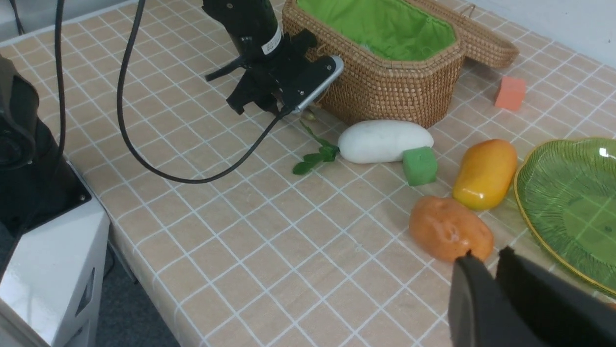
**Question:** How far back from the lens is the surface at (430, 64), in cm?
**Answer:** From the lens, the surface at (430, 64) is about 55.3 cm away.

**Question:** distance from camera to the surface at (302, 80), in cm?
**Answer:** The camera sees the surface at (302, 80) at a depth of 52.9 cm.

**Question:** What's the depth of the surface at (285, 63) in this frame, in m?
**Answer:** The depth of the surface at (285, 63) is 0.540 m.

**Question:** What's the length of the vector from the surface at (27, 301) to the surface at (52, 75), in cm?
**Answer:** The vector from the surface at (27, 301) to the surface at (52, 75) has a length of 39.9 cm.

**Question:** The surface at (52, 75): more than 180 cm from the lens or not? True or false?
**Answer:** False

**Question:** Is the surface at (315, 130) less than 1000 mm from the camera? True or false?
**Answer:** True

